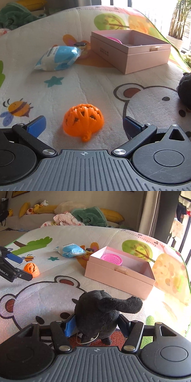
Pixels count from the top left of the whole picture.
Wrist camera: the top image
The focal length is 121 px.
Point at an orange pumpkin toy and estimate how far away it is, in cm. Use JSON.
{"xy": [83, 121], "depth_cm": 14.8}
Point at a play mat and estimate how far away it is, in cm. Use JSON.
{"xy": [100, 81], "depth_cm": 26.1}
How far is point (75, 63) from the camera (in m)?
0.341
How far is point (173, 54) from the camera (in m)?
0.499
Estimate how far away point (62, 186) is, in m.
0.035
